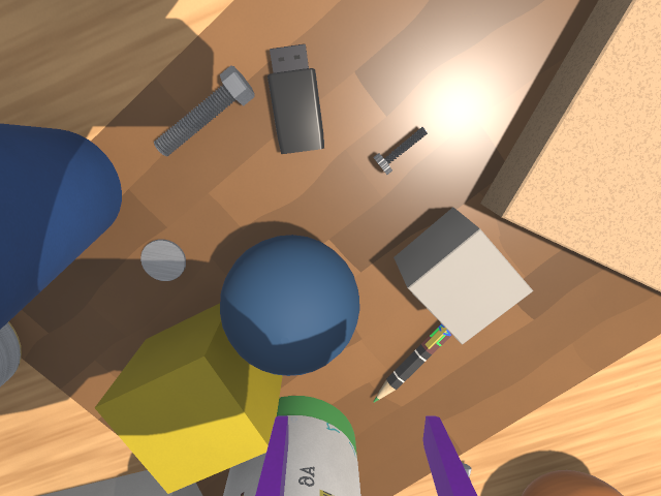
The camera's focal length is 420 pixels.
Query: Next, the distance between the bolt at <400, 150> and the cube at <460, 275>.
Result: 57mm
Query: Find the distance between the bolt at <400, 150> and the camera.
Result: 176mm
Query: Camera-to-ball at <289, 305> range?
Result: 146mm
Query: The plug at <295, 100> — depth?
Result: 167mm
